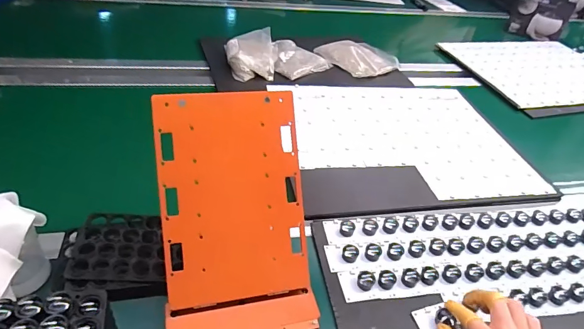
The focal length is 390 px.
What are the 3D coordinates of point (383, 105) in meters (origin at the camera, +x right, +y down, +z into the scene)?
(0.197, -0.125, 0.836)

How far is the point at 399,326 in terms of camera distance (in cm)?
47.6

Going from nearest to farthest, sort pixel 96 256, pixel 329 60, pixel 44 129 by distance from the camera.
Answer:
pixel 96 256, pixel 44 129, pixel 329 60

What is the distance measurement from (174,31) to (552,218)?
49.58 inches

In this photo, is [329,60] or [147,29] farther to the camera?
[147,29]

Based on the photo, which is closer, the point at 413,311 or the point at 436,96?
the point at 413,311

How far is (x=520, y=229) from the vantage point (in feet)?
2.041

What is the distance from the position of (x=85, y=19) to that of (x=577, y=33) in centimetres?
188.8

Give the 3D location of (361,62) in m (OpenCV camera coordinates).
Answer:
(0.171, -0.252, 0.963)

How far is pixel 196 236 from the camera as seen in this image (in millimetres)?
419

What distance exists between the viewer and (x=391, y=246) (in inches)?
21.49

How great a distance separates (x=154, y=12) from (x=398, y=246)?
1175 mm

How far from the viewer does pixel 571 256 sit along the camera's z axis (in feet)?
1.919

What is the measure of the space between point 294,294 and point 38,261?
11.90 inches

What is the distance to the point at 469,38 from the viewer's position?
1.846 meters

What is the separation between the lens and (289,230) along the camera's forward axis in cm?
45.1

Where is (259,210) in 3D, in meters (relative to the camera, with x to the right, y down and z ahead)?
(-0.038, 0.053, 0.441)

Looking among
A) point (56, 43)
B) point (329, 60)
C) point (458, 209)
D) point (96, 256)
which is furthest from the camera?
point (56, 43)

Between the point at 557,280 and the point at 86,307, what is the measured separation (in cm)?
60.6

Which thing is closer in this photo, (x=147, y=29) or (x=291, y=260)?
(x=291, y=260)

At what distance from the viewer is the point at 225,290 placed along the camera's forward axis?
1.412 feet

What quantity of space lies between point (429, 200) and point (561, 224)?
0.710 feet

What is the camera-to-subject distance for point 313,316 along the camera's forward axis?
0.441 meters
